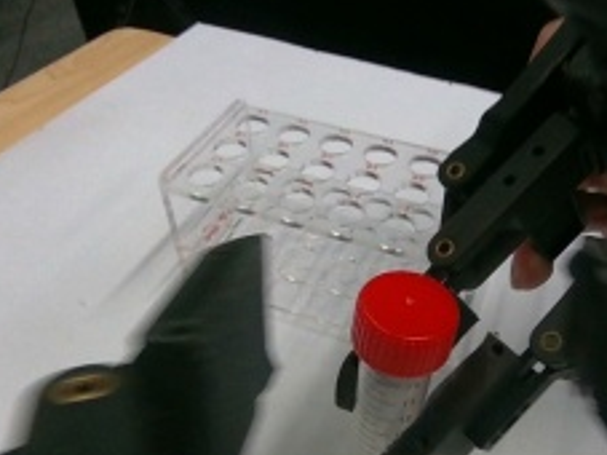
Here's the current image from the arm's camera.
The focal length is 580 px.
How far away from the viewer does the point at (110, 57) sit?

approximately 573 mm

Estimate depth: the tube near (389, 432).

approximately 133 mm

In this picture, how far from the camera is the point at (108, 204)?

approximately 383 mm

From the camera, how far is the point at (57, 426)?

approximately 65 mm

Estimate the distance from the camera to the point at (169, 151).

approximately 425 mm

